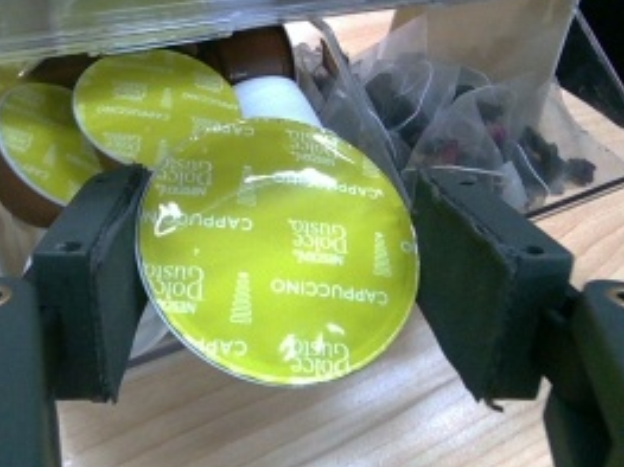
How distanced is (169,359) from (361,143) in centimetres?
12.0

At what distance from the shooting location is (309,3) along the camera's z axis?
16.6 centimetres

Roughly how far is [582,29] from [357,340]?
0.23 meters

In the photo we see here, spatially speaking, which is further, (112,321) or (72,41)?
(72,41)

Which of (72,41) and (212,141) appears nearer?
(212,141)

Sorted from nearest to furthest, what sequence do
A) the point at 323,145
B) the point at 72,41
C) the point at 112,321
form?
the point at 112,321 → the point at 323,145 → the point at 72,41

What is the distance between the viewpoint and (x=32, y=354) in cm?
5.6

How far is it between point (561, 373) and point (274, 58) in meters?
0.16

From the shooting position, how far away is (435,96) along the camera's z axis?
244mm

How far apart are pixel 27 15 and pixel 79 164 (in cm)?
5.1

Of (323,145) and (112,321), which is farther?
(323,145)

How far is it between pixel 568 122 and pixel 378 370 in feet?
0.48

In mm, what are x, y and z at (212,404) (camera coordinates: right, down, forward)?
(-40, 68, 205)

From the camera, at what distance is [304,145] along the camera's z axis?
0.10 metres

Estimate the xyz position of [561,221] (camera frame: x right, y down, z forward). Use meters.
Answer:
(0.145, -0.007, 0.323)

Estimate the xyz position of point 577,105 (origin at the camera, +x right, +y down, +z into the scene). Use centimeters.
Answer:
(12.4, -6.1, 25.7)

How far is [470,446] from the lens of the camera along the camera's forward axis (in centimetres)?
21.6

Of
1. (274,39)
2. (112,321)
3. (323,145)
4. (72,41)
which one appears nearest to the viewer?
(112,321)

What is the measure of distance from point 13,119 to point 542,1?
234 millimetres

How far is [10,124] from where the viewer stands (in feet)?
0.49

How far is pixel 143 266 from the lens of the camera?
0.09 m

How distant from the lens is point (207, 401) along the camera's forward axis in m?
0.20

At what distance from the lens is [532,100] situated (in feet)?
0.83
